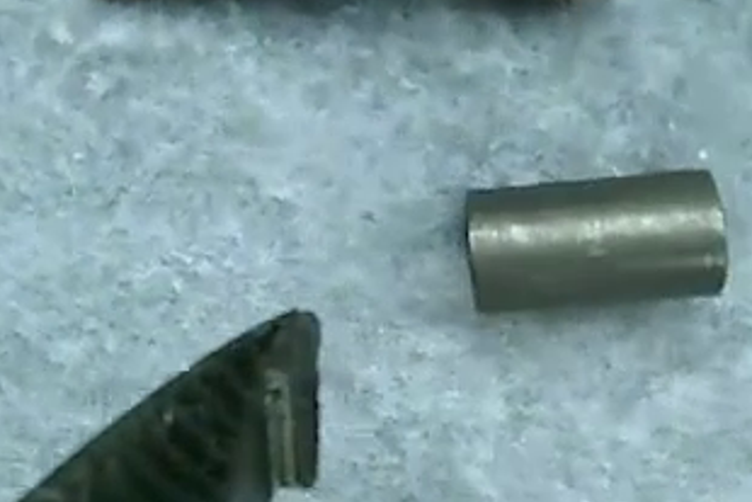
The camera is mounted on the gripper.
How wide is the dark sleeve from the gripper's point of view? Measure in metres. Roughly 0.017 m.
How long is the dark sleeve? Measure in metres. Roughly 0.034 m.
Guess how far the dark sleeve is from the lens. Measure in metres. Roughly 0.144 m.
